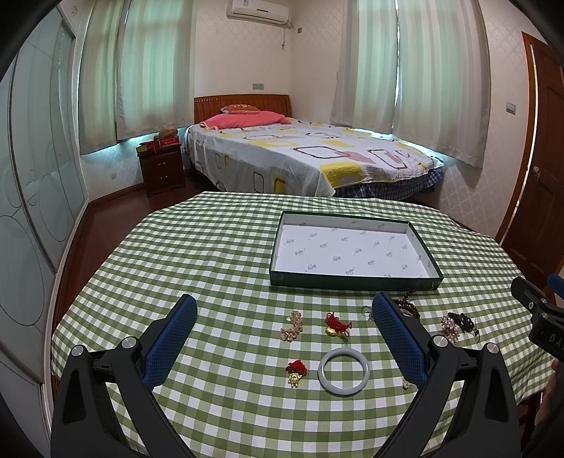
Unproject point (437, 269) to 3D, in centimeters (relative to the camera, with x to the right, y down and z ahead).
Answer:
(30.8, 7.8, 34.3)

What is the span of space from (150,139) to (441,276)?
8.614 ft

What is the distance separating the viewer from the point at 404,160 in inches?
47.19

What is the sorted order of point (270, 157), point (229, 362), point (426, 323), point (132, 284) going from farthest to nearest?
point (270, 157), point (132, 284), point (426, 323), point (229, 362)

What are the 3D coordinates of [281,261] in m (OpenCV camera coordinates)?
(0.000, 0.062, 0.416)

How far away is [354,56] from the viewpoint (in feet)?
5.223

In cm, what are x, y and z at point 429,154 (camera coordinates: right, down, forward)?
(126.0, -65.4, 147.2)

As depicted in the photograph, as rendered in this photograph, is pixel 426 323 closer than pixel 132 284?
Yes

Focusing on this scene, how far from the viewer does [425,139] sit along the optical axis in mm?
1407

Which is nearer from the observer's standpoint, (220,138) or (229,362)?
(229,362)

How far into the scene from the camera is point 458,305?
0.299m

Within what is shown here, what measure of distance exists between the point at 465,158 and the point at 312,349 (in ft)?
5.975

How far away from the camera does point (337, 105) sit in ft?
6.718

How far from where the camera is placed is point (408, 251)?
44.1cm

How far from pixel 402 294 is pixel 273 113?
2.404 meters

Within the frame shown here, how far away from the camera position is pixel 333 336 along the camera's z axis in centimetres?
27.8

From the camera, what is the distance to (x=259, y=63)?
225.6 centimetres

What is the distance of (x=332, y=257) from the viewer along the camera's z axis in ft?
1.397

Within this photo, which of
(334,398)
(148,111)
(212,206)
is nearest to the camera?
(334,398)

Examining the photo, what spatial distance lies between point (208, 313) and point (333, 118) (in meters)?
2.412

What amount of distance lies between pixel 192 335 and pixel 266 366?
0.387ft

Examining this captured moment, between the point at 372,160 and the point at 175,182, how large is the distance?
6.216 feet
